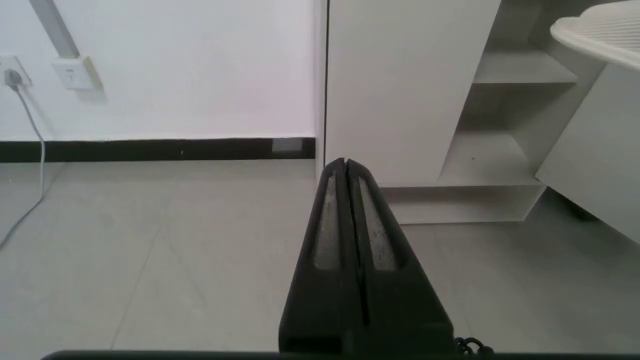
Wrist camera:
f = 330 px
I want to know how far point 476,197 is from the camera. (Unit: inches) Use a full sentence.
The z-distance from the camera to point 476,197 is 29.1 in.
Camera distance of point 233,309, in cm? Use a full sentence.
The z-distance from the camera to point 233,309 is 56.2 cm.
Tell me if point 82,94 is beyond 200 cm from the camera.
No
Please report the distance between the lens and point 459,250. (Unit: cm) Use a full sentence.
Point 459,250 has a depth from the camera of 66.5 cm.
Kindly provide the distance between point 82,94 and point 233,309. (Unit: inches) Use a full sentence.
The direct distance between point 82,94 and point 233,309 works out to 22.6 in.
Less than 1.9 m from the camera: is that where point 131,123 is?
Yes
